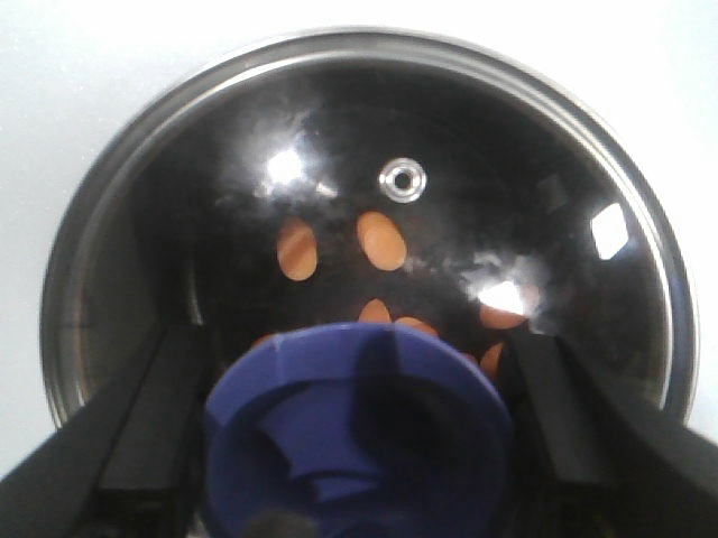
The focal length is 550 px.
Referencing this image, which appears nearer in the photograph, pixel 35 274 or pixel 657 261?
pixel 657 261

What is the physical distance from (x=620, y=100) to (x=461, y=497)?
191mm

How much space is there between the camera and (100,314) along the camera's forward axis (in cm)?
15.9

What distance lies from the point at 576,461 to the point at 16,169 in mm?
243

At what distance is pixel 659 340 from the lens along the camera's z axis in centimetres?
15.0

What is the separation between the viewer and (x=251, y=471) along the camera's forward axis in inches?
3.82

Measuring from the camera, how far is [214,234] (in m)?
0.229

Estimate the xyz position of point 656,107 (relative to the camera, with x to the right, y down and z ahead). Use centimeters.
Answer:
(12.3, -5.7, 23.0)

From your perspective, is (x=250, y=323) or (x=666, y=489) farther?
(x=250, y=323)

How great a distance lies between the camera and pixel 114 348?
0.167m

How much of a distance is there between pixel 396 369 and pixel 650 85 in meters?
0.197

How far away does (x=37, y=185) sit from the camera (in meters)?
0.236

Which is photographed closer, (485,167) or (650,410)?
(650,410)

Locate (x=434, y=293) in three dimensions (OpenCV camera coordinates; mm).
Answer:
(32, 21, 237)

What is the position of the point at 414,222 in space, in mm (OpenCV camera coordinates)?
(23, -9, 235)

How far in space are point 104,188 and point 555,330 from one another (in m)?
0.162

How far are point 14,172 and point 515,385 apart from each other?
0.749 ft

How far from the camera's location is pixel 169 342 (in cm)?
10.0

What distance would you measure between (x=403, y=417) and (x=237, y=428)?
2.9cm

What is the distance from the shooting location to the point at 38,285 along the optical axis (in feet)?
0.796

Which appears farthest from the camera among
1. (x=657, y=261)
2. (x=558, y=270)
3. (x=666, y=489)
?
(x=558, y=270)

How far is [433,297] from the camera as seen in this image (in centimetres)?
23.7

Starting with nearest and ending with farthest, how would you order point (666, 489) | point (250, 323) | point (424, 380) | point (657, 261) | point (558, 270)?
1. point (666, 489)
2. point (424, 380)
3. point (657, 261)
4. point (558, 270)
5. point (250, 323)
